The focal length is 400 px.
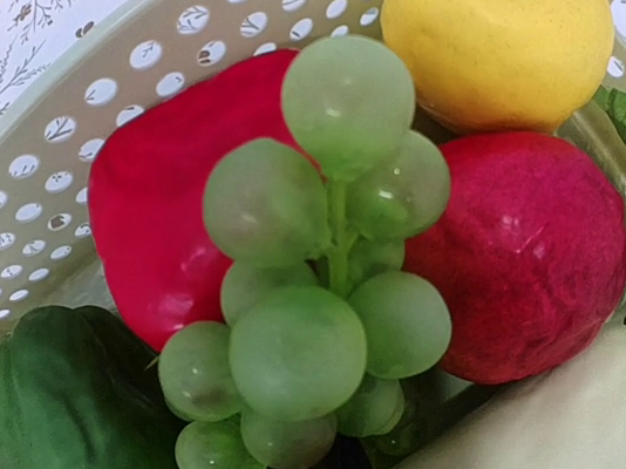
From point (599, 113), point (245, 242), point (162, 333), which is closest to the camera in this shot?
point (245, 242)

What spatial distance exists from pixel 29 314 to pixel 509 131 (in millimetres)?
160

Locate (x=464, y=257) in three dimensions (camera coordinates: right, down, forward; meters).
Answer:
(0.032, 0.005, 0.081)

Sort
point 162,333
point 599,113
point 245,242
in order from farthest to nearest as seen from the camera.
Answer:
point 599,113
point 162,333
point 245,242

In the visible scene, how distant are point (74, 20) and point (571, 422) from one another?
27.8 cm

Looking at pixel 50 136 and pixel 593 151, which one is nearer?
pixel 50 136

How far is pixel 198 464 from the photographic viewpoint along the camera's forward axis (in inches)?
2.74

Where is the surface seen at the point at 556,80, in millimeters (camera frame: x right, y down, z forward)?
(65, -41, 88)

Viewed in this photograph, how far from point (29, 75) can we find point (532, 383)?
26.7 cm

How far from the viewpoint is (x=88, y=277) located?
152 mm

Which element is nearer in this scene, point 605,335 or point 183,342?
point 183,342

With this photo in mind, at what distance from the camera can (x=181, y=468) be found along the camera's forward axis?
2.83 inches

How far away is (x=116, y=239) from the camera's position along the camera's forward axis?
0.086m

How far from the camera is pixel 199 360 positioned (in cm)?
6.7

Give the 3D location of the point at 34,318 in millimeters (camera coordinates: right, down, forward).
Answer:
(-89, 27, 105)

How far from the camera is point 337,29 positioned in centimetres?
12.6

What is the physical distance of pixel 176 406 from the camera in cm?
6.9

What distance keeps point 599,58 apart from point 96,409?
6.64 inches

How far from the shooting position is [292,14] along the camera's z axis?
10.6 centimetres

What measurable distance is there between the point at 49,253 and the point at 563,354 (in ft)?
0.551

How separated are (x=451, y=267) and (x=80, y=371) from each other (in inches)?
4.00

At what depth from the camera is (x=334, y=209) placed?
2.51 inches

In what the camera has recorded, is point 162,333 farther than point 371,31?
No
